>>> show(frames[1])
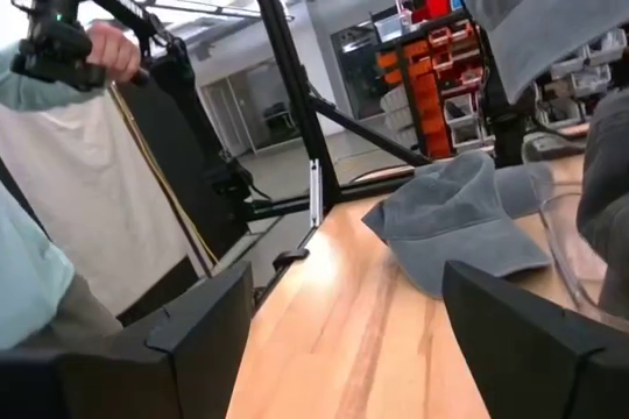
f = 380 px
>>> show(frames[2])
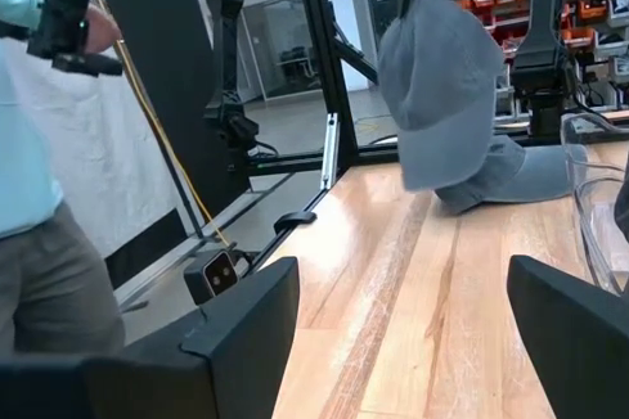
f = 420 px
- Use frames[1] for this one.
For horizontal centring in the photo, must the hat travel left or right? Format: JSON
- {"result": "left"}
